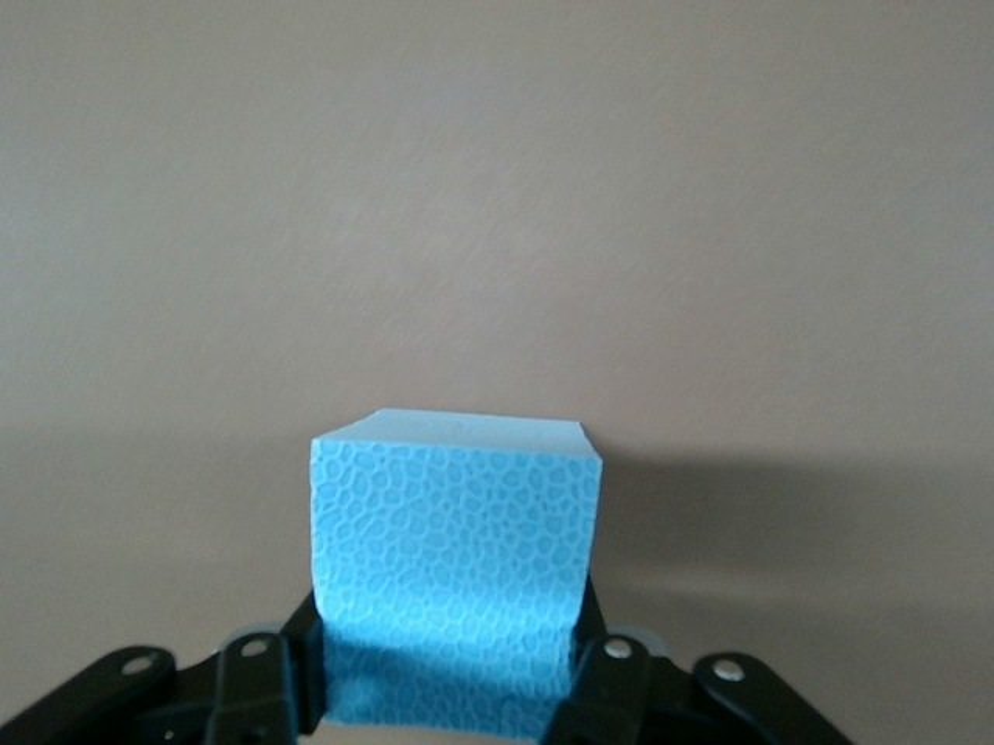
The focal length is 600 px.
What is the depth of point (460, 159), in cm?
18.0
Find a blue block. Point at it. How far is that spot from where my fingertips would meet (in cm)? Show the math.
Where the fingertips would meet: pixel (461, 593), depth ≈ 16.4 cm
Blue block: pixel (454, 519), depth ≈ 12.4 cm
Ahead = object depth - fingertip depth = 12.4 - 16.4 = -4.0 cm
Right of the fingertips ≈ 0.1 cm
Down from the fingertips ≈ -3.0 cm
Straight-line distance = √(ahead² + right² + down²) = √((-4.0)² + 0.1² + (-3.0)²) = 5.0 cm
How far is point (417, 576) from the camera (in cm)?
12.5
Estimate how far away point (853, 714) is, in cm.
17.4
